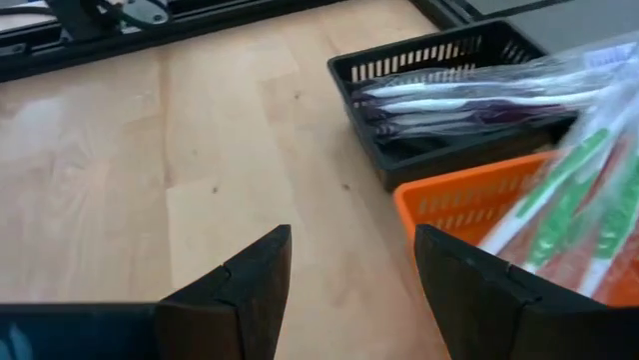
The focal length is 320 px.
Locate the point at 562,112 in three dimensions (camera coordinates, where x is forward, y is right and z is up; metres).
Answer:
(0.185, 0.140, 0.040)

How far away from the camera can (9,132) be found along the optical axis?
30.1 cm

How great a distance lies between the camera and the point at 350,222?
0.740ft

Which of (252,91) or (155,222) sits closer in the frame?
(155,222)

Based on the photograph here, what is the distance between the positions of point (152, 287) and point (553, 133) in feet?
0.886

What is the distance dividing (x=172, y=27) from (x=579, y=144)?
0.390m

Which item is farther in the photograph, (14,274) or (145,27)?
(145,27)

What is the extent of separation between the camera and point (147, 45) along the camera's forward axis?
36.3 cm

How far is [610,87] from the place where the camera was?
0.173m

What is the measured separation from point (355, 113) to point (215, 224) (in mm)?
126

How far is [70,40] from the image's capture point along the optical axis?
346mm

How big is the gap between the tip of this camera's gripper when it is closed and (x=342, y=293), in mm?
102

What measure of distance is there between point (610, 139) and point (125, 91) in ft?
1.278

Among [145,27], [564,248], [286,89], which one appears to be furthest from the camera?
[145,27]

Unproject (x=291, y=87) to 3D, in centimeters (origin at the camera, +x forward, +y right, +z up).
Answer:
(31.1, -2.9, 9.0)

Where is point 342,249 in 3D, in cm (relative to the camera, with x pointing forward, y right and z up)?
(21.4, 1.5, -4.5)

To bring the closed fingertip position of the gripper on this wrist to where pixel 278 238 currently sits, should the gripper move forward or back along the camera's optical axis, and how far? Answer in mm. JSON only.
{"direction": "back", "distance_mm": 18}

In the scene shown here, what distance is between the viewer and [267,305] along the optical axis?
7.5 centimetres

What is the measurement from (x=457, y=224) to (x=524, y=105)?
0.271ft

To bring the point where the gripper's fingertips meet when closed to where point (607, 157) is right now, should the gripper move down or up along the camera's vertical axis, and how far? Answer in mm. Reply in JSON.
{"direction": "up", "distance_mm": 30}

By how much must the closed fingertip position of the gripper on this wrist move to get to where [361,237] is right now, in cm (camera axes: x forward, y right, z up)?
(10.9, 1.7, -1.9)

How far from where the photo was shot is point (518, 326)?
2.29 inches

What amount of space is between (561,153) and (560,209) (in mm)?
31

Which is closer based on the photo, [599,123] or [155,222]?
[599,123]

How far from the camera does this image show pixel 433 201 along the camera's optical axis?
0.182 m

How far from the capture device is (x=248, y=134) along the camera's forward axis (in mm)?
279

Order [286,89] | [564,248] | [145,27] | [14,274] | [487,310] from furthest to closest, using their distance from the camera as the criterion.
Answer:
1. [145,27]
2. [286,89]
3. [14,274]
4. [564,248]
5. [487,310]
